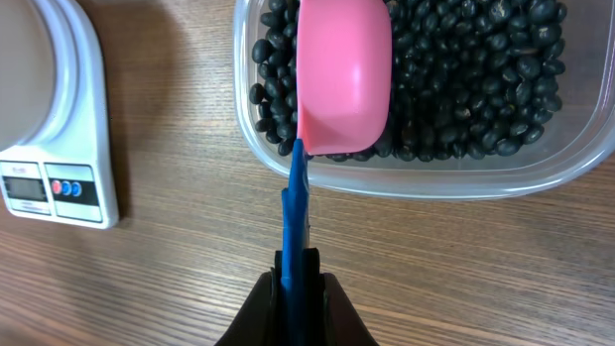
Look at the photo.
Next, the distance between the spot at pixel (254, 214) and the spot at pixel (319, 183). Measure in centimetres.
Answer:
10.7
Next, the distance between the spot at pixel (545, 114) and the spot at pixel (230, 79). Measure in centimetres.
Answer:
19.7
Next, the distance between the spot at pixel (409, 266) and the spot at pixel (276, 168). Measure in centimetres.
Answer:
11.9
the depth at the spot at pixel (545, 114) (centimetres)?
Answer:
14.8
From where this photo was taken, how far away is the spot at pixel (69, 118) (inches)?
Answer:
10.6
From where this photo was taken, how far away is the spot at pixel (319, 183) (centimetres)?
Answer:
16.0
